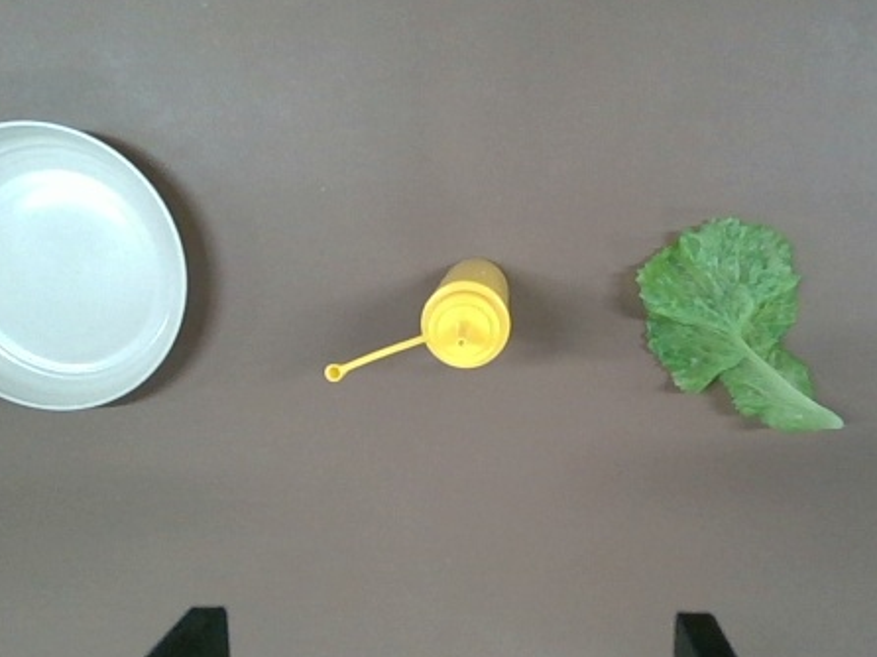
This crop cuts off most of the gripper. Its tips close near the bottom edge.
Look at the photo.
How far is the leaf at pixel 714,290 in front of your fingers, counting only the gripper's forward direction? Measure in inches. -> around 15 in
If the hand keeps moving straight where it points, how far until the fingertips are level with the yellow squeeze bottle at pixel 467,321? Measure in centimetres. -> around 24 cm
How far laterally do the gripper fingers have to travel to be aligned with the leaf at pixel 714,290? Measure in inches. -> 6 in to the right
